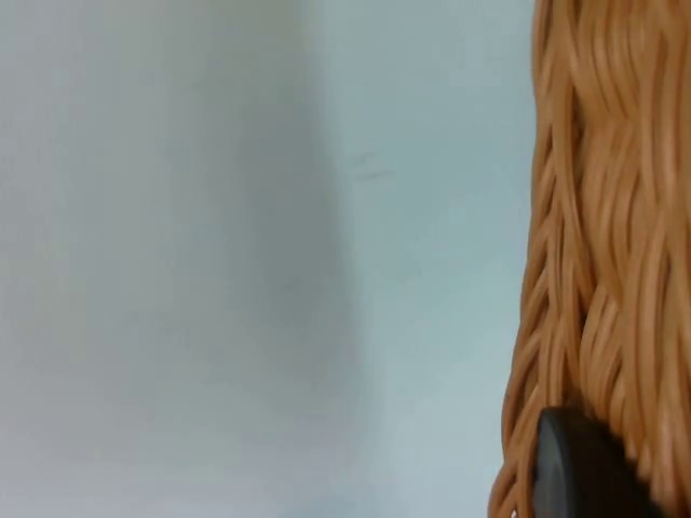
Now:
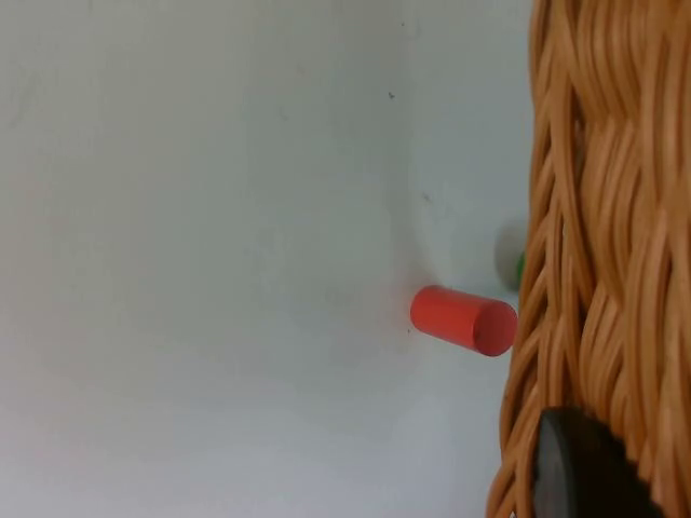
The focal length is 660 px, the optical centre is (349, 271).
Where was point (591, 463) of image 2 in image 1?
on the gripper
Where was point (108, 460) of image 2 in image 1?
out of view
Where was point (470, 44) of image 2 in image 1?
[14, 337]
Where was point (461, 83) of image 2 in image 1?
[10, 391]
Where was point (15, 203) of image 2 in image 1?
out of view
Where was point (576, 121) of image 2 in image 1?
moved
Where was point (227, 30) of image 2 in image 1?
out of view
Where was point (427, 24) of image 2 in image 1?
out of view
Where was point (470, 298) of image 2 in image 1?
out of view
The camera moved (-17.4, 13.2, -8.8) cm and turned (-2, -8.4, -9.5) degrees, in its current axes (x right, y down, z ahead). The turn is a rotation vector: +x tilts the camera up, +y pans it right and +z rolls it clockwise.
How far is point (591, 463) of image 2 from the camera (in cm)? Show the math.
Same point in image 1: it moves with the camera, so can't triangulate
Depth by eye ≈ 10.2 cm
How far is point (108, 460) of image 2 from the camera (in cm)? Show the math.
Same point in image 1: out of view, so can't triangulate
Depth by eye ≈ 32.3 cm
